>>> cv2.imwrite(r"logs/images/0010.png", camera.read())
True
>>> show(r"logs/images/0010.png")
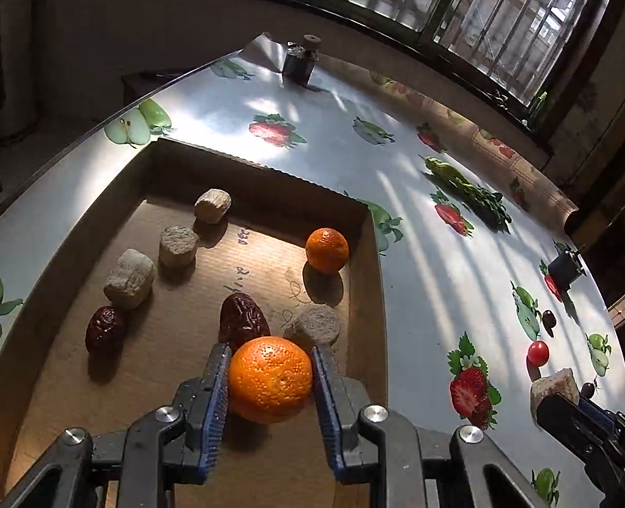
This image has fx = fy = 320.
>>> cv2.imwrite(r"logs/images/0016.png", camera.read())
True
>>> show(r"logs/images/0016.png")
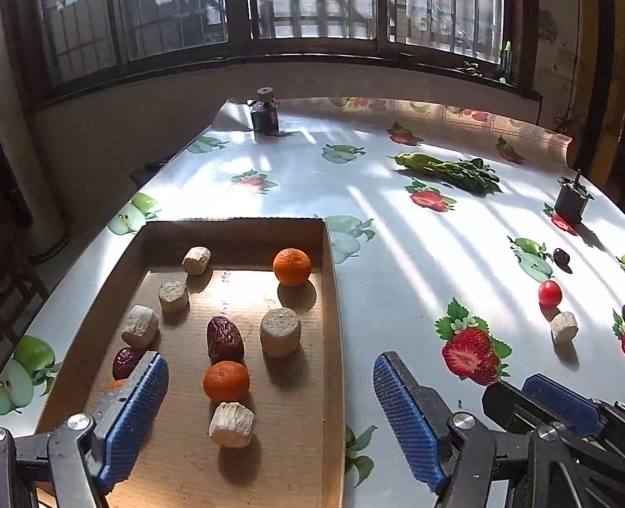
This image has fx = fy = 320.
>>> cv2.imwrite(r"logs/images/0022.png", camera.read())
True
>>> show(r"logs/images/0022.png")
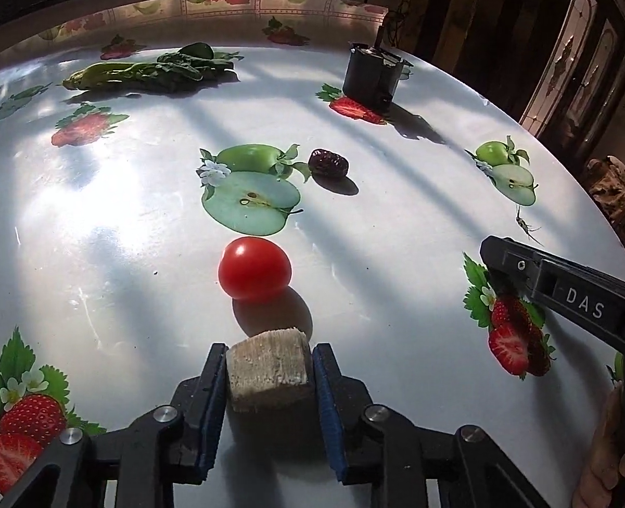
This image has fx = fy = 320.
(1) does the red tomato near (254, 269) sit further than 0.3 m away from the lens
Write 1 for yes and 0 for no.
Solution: 0
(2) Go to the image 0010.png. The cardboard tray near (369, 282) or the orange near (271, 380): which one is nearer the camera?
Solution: the orange
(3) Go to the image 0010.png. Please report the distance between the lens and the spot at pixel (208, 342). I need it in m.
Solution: 0.19 m
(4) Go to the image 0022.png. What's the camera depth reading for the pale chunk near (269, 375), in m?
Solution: 0.10 m
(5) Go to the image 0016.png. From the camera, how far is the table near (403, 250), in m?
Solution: 0.35 m
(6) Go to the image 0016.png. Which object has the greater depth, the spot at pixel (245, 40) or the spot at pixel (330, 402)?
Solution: the spot at pixel (245, 40)
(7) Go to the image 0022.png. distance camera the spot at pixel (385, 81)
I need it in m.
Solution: 0.30 m
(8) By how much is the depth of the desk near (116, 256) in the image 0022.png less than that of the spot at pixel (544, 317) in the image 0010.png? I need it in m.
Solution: 0.22 m
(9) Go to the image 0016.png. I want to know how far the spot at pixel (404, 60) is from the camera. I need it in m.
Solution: 1.10 m
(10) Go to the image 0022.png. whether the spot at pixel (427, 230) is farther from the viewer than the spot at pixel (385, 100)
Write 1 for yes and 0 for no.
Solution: 0
